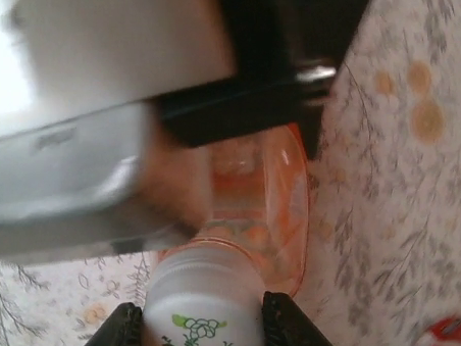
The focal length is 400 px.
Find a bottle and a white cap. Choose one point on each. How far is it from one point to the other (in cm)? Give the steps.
Bottle: pixel (209, 282), depth ≈ 8.7 cm
White cap: pixel (203, 319), depth ≈ 8.3 cm
Gap in the image plane ≈ 0.7 cm
Depth gap = 8.7 - 8.3 = 0.4 cm
Total distance = √(gap in the image plane² + depth gap²) = √(0.7² + 0.4²) = 0.8 cm
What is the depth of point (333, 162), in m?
0.324
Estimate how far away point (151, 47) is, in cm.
3.7
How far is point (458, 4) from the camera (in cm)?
36.7
